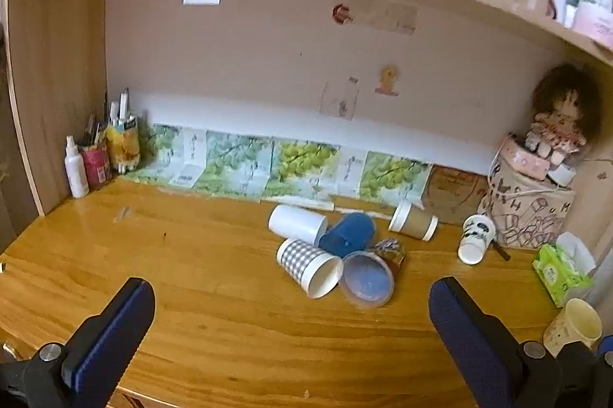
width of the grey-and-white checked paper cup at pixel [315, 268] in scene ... 5.8 cm
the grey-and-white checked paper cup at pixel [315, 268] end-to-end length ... 10.1 cm
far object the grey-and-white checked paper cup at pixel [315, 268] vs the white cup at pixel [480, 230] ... the white cup
